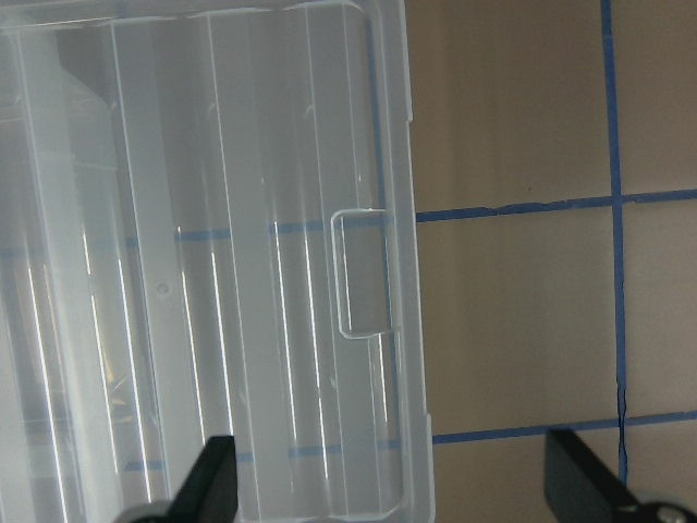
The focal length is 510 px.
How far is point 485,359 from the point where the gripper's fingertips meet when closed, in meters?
0.40

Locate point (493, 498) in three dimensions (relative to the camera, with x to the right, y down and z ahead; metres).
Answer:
(0.157, 0.260, 0.555)

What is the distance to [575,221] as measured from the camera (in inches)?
20.50

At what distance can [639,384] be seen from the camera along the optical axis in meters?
0.54

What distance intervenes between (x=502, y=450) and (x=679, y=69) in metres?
0.43

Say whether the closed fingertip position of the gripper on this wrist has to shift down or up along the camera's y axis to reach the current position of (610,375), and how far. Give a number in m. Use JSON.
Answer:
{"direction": "down", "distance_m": 0.064}

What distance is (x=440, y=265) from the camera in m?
0.52

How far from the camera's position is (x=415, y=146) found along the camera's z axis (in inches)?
20.08

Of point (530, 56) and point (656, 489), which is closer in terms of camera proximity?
point (530, 56)

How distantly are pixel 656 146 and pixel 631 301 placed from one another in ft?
0.53

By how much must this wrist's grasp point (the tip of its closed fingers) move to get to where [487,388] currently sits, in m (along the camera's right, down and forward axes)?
(0.134, 0.078, 0.380)

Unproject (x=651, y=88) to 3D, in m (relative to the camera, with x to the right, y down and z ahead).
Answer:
(0.302, -0.173, 0.506)

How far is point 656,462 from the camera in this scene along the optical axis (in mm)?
554

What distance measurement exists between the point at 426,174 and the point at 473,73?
4.28 inches

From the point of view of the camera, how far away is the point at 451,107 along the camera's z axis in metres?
0.51

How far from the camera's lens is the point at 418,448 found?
1.193 ft

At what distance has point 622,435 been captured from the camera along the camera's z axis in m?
0.55

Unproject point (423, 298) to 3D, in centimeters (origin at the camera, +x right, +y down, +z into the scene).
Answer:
(7.5, 3.8, 52.9)

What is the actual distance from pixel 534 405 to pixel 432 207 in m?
0.24

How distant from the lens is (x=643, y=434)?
55.0 cm

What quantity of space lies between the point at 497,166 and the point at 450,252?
0.10 m

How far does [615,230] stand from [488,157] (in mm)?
154

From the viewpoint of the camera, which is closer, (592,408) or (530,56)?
(530,56)
